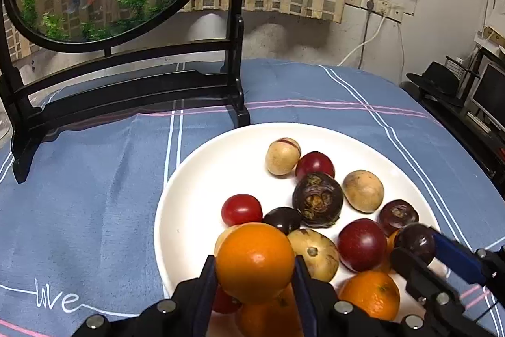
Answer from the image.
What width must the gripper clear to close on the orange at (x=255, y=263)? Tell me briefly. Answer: About 4 centimeters across.
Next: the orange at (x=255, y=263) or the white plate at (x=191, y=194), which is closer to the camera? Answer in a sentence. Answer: It looks like the orange is nearer.
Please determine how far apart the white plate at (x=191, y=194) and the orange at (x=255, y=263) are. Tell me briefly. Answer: Around 12 centimeters.
